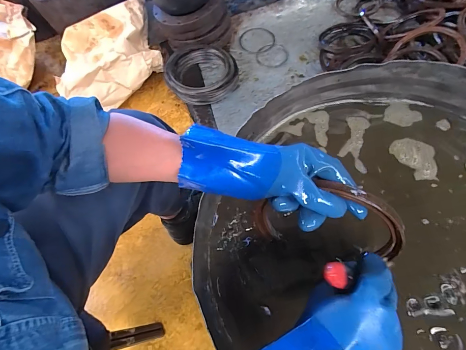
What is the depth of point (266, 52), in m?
1.023
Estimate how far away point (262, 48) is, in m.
1.057
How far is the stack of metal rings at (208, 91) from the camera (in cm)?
94.3
